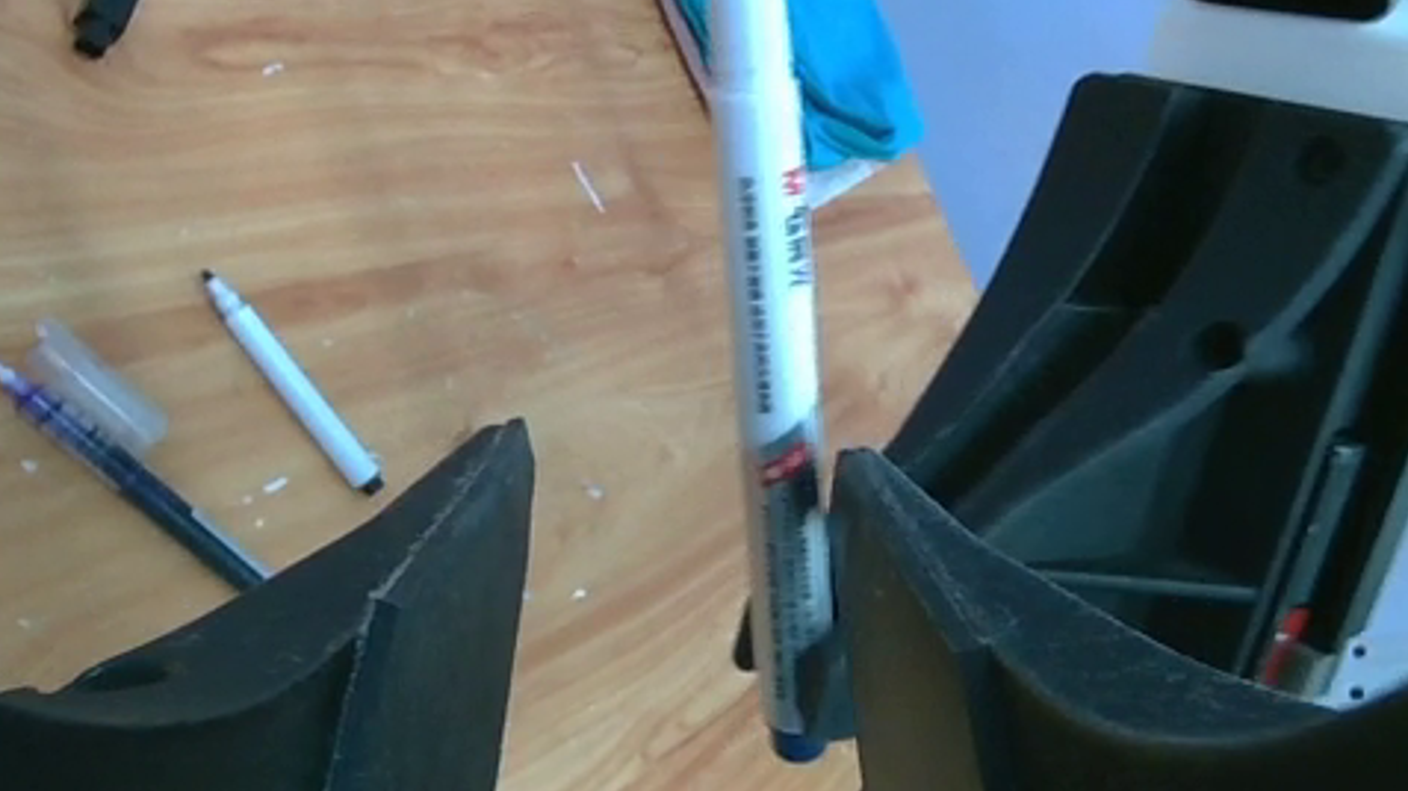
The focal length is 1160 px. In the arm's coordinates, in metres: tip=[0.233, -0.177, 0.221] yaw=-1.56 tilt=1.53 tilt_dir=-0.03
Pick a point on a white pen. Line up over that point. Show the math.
White pen: at (267, 352)
Going straight down, the gripper lands at: (676, 455)
Gap right in the image ≈ 0.028 m (as if seen from straight overhead; perspective puts the point's pixel left of the landing spot)
Gap up in the image ≈ 0.123 m
Image right, in the arm's axes = (cos(yaw), sin(yaw)) = (cos(-1.56), sin(-1.56)) = (0.011, -1.000)
Image up, in the arm's axes = (-sin(yaw), cos(yaw)) = (1.000, 0.011)
Move = gap right · image right + gap up · image up = 0.028 · (0.011, -1.000) + 0.123 · (1.000, 0.011) = (0.123, -0.027) m
Target = tip + move = (0.233, -0.177) + (0.123, -0.027) = (0.356, -0.204) m
Distance to move = √(0.123² + (-0.027)²) = 0.126 m
Lined up before the move (within 0.02 m)? 0.126 ≥ 0.02, so no
